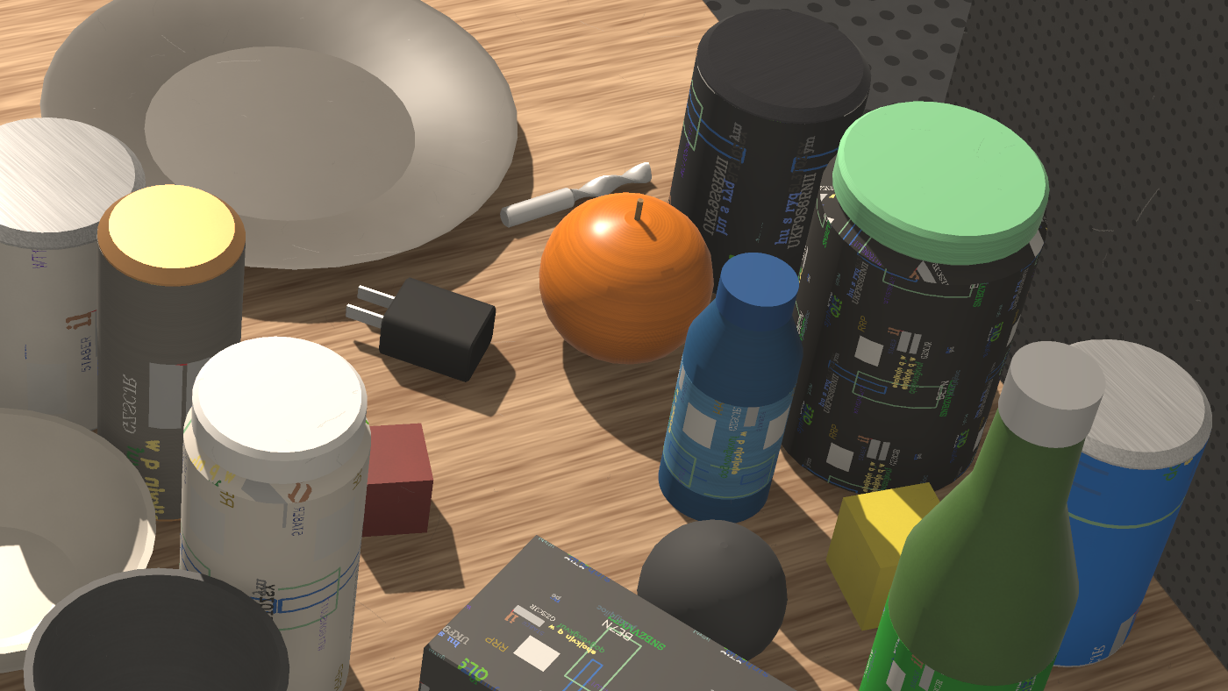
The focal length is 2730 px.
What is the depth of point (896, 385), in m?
1.065
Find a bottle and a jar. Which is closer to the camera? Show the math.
Bottle: pixel (996, 544), depth: about 87.3 cm
Jar: pixel (912, 294), depth: about 103.2 cm
Comparison: 87.3 < 103.2
Answer: bottle
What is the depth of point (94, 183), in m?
1.028
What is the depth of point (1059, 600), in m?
0.889
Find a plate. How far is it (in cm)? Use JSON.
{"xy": [298, 116], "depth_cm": 123.6}
